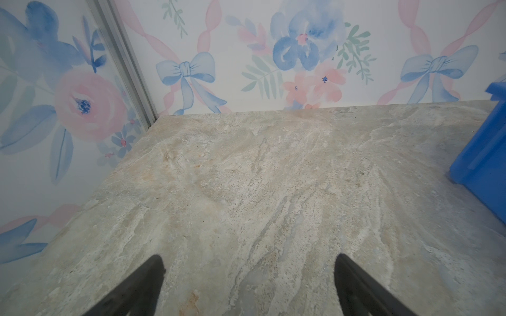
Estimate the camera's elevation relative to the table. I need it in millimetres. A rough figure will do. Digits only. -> 186
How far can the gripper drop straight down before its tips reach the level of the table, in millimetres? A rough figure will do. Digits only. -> 88
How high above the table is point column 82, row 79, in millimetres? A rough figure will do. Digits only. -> 118
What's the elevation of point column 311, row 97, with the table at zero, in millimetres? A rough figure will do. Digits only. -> 17
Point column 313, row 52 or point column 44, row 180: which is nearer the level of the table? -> point column 44, row 180
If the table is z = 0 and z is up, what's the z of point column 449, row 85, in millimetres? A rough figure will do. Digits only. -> 25
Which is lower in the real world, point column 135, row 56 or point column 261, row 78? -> point column 261, row 78
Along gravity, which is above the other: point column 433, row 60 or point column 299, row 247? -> point column 433, row 60
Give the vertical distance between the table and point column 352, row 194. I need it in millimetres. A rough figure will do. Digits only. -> 0
